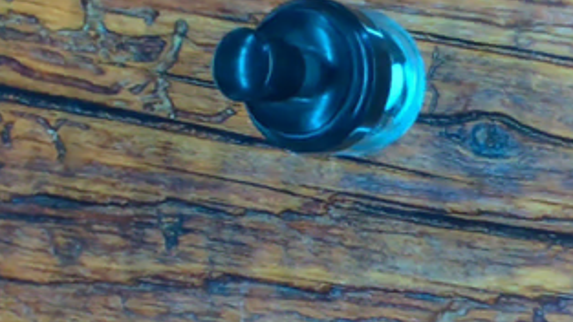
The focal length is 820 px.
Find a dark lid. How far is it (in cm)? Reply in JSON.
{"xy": [302, 66], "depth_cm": 32.3}
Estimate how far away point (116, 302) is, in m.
0.447
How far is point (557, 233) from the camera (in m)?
0.456
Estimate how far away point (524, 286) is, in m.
0.455
